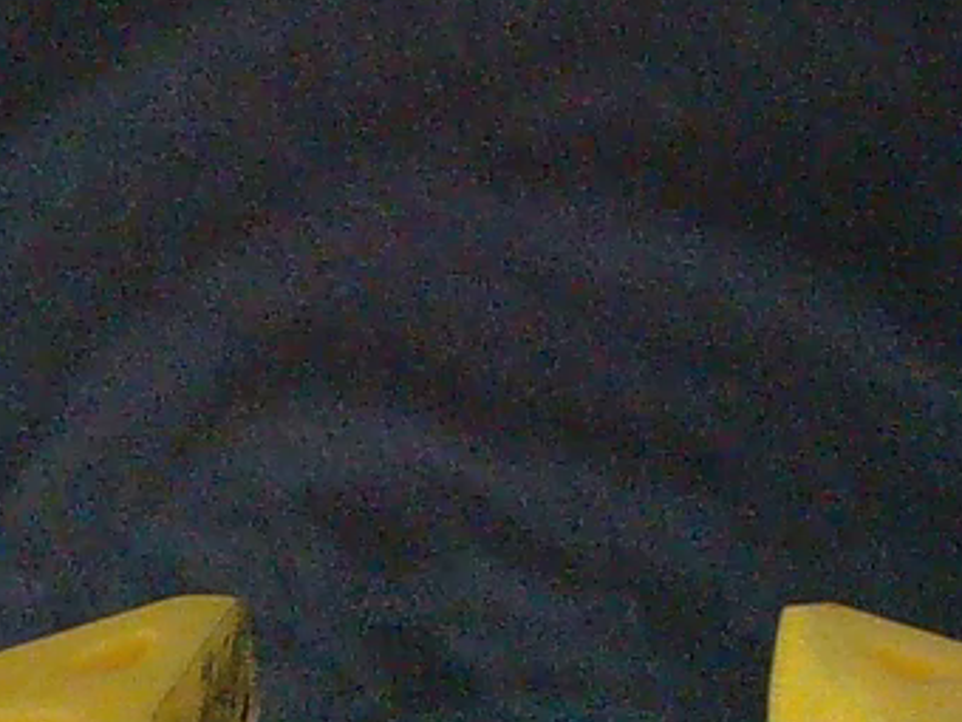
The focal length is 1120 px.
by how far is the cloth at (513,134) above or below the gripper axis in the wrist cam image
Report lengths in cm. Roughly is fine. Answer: up 2
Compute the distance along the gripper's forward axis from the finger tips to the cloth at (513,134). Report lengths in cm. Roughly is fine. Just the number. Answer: 7
